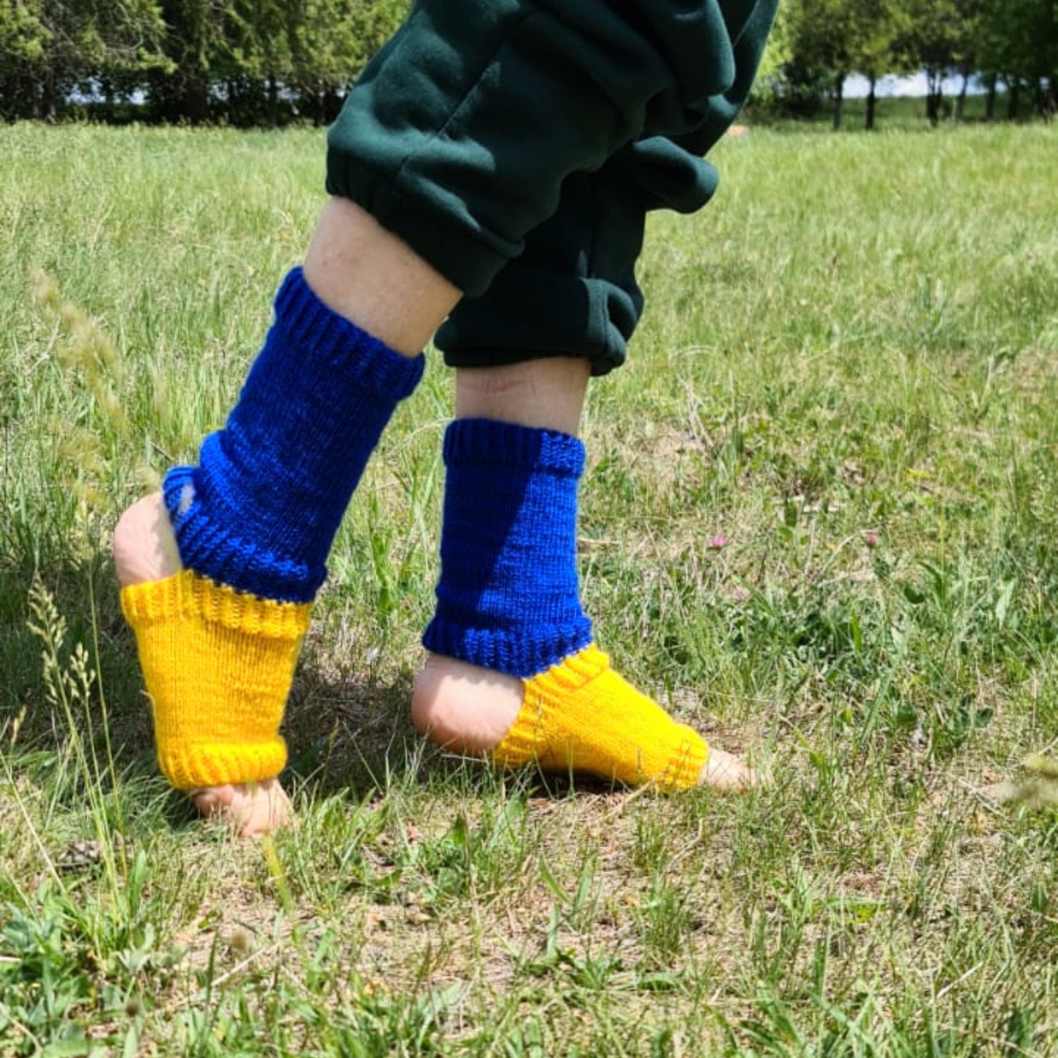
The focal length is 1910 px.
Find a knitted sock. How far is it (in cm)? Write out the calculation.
Location: (257, 539)
Endpoints: (177, 785), (333, 315)
Apparent size = √((333 − 177)² + (785 − 315)²) = 495 px
Real size ≈ 32.0 cm
Depth = focal length × real size ÷ apparent size = 1910 × 32.0 ÷ 495 = 123.5 cm
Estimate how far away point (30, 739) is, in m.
1.331
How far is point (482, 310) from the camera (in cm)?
133.0
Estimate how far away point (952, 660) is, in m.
1.525
